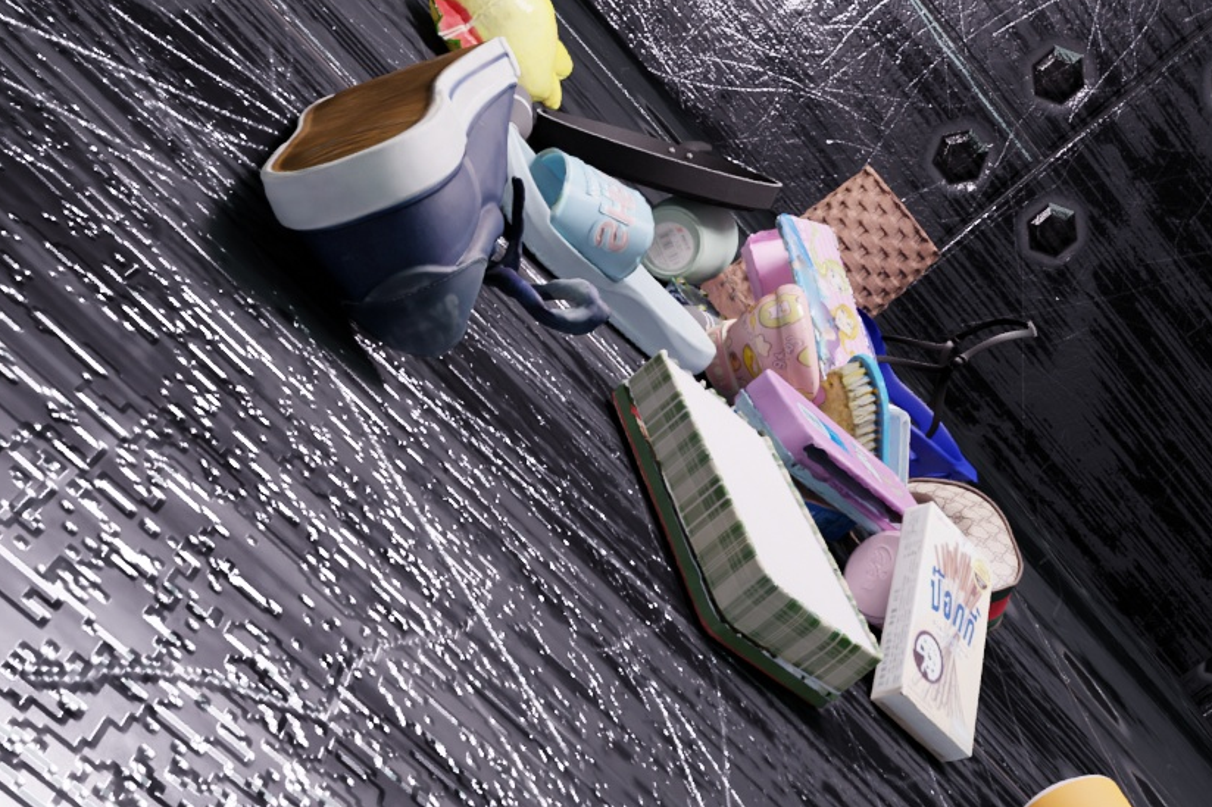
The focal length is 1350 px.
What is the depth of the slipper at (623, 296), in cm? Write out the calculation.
Edge pixels: (507, 153), (708, 364)
True size parallel to the image plane: about 20.4 cm
Size in the image = sqrt((708 - 507)^2 + (364 - 153)^2) = 291 px
Depth = focal length * true size / size in the image = 1350 * 20.4 / 291 = 94.6 cm
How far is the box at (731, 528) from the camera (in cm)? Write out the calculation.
Edge pixels: (647, 361), (826, 704)
True size parallel to the image plane: about 21.5 cm
Size in the image = sqrt((826 - 647)^2 + (704 - 361)^2) = 387 px
Depth = focal length * true size / size in the image = 1350 * 21.5 / 387 = 75.0 cm
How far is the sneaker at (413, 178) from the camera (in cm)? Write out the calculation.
Edge pixels: (469, 47), (575, 334)
True size parallel to the image plane: about 14.7 cm
Size in the image = sqrt((575 - 469)^2 + (334 - 47)^2) = 306 px
Depth = focal length * true size / size in the image = 1350 * 14.7 / 306 = 64.9 cm
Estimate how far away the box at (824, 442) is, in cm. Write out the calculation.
Edge pixels: (742, 389), (902, 523)
True size parallel to the image plane: about 14.7 cm
Size in the image = sqrt((902 - 742)^2 + (523 - 389)^2) = 209 px
Depth = focal length * true size / size in the image = 1350 * 14.7 / 209 = 95.0 cm
